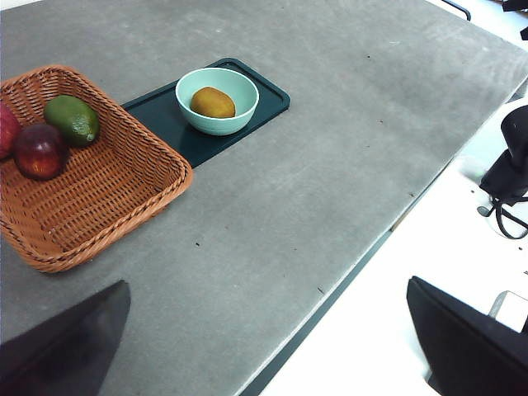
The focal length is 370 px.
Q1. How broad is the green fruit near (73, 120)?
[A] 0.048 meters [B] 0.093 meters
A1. A

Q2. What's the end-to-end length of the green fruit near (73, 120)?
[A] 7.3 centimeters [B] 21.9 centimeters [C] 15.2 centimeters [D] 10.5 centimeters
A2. A

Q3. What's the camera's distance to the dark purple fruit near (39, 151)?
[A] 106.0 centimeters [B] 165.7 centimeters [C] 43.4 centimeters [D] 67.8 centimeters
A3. C

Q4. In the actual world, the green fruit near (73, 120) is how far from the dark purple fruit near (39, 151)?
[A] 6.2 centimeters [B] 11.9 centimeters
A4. A

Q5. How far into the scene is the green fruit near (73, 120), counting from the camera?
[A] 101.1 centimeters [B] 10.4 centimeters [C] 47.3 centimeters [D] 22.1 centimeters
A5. C

